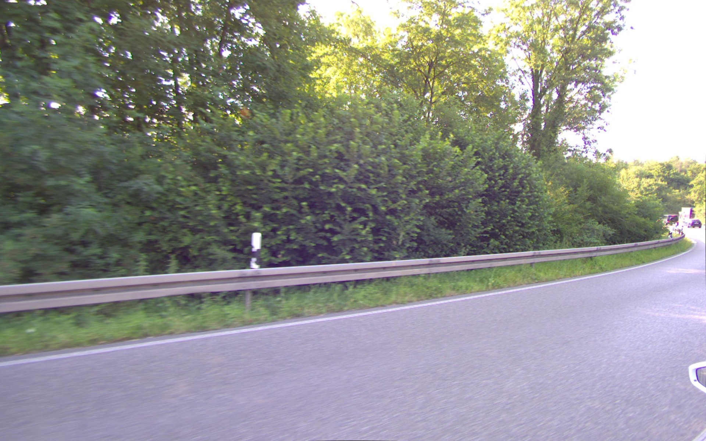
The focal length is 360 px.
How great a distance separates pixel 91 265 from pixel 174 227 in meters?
1.45

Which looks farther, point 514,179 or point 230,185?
point 514,179

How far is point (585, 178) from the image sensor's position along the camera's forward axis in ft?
62.0

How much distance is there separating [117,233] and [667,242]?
23.9 meters

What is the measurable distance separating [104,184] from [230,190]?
2282 millimetres

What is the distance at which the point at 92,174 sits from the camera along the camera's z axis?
24.6ft

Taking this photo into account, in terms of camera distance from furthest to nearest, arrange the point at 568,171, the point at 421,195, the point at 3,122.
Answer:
the point at 568,171, the point at 421,195, the point at 3,122

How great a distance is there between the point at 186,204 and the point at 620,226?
22.9 meters

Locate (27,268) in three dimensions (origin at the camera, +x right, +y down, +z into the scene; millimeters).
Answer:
(-4667, 615, 5148)

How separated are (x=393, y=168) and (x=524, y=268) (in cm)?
447

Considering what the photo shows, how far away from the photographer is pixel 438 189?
34.6 feet

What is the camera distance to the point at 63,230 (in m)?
5.91

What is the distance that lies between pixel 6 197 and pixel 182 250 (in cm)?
283

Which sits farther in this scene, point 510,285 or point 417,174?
point 417,174

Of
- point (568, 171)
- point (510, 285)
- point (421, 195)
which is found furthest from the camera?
point (568, 171)

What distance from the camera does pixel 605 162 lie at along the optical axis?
2025cm

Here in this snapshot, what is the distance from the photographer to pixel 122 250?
621 centimetres

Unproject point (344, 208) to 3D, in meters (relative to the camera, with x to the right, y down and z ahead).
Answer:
(-0.24, -0.30, 8.10)

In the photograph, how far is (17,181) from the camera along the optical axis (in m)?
5.70

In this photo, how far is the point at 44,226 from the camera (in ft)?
19.1

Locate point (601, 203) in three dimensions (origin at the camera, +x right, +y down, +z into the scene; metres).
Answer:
(13.96, -1.09, 20.56)

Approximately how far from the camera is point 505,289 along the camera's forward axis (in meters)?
8.02

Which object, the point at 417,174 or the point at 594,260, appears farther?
the point at 594,260
